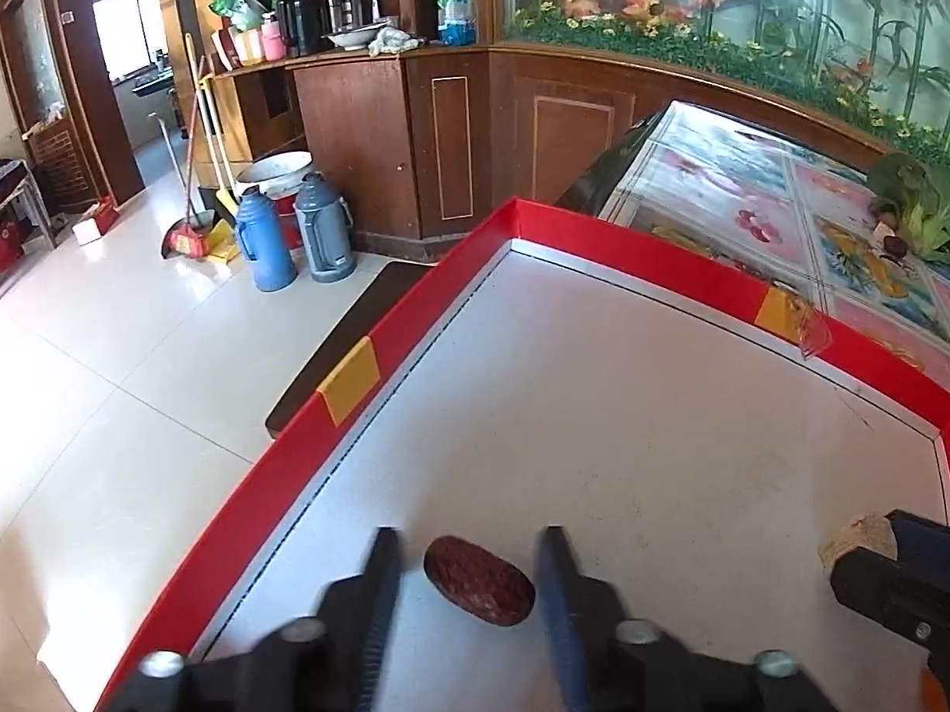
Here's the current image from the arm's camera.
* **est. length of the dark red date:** 2.9 cm
